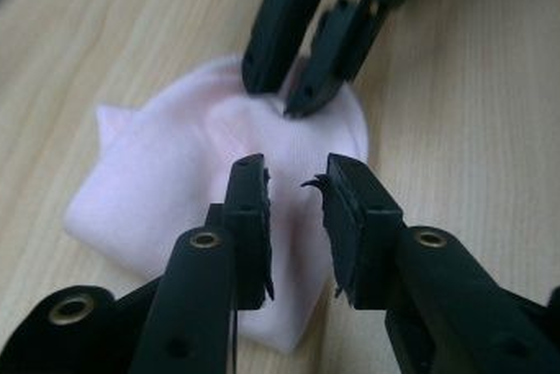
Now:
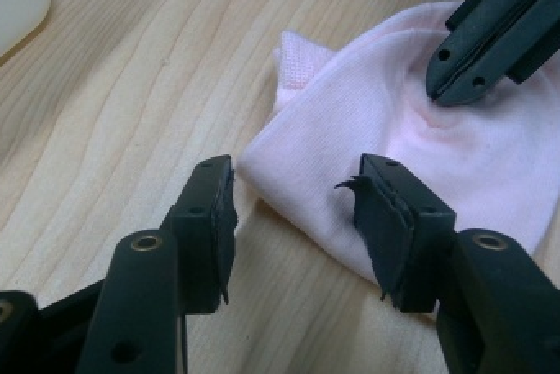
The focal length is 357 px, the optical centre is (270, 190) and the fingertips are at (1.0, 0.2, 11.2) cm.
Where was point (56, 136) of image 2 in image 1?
out of view
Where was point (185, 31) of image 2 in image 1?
[29, 120]
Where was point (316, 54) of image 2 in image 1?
[125, 115]
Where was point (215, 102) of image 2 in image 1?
[58, 182]
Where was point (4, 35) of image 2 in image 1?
out of view
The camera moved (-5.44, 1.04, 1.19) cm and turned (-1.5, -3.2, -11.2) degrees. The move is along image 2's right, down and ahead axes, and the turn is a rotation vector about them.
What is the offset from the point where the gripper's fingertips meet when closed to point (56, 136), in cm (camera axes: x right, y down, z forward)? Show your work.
In image 1: out of view, so can't triangulate
Estimated depth ≈ 13.2 cm
Right of the camera = (x - centre x) · depth / focal length = (56 - 270) · 13.2 / 357 = -7.9 cm
Down from the camera = (y - centre y) · depth / focal length = (136 - 190) · 13.2 / 357 = -2.0 cm
From the fingertips = (right, down, depth) - fingertips = (-7.9, -2.0, 13.2) - (1.0, 0.2, 11.2) = (-8.9, -2.2, 2.0) cm
Is that point where the fingertips would close? no
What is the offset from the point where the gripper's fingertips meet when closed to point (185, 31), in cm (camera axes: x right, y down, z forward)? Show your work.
In image 1: (29, 120)
Lens distortion: small
Corrected for the turn = (29, 120) rotated by (1.5, 3.2, 11.2) degrees = (74, 70)
Disparity in x = 74 - 185 = -111 px
Pixels from centre = 74 - 270 = -196 px
Depth = (focal length · move right - pixels from centre · move ahead) / disparity = (357 · (-5.44) - (-196) · 1.19) / (-111) = (-1942.08 - (-233.24)) / (-111) = -1708.84 / (-111) = 15.4 cm
Right of the camera = (x - centre x) · depth / focal length = (185 - 270) · 15.4 / 357 = -3.7 cm
Down from the camera = (y - centre y) · depth / focal length = (31 - 190) · 15.4 / 357 = -6.9 cm
From the fingertips = (right, down, depth) - fingertips = (-3.7, -6.9, 15.4) - (1.0, 0.2, 11.2) = (-4.7, -7.1, 4.2) cm
Is that point where the fingertips would close? no
